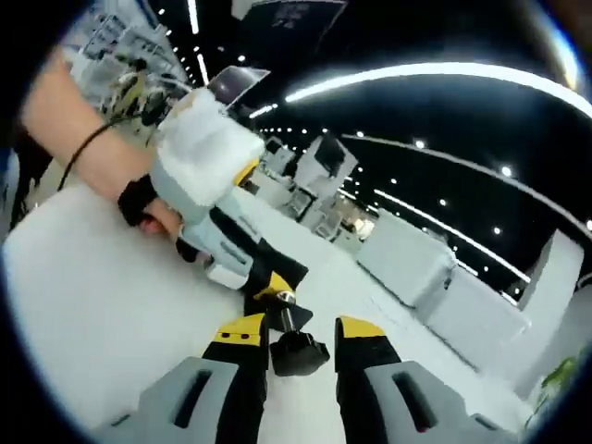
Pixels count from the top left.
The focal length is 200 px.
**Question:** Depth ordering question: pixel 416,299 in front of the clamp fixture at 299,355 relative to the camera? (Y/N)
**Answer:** N

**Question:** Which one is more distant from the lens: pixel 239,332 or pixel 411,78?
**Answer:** pixel 411,78

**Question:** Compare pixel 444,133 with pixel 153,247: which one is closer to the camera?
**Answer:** pixel 153,247

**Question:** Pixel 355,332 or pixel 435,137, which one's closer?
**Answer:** pixel 355,332

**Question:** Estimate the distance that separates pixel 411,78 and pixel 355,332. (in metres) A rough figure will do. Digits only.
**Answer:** 2.89

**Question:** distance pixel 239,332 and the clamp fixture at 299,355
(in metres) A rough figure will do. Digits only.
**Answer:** 0.04

